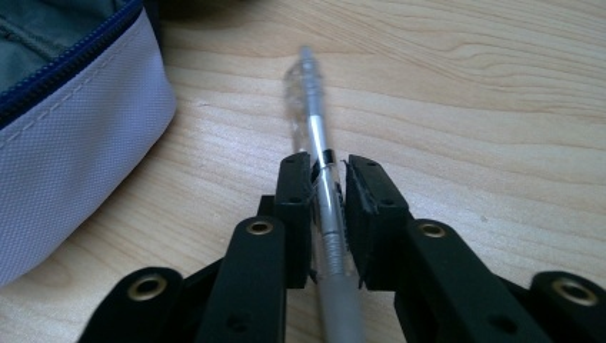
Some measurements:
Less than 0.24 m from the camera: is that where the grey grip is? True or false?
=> true
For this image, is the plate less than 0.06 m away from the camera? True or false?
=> This image doesn't seem to have a plate in it.
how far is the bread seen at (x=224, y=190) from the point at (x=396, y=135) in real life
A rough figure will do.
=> I can't find the bread in this picture.
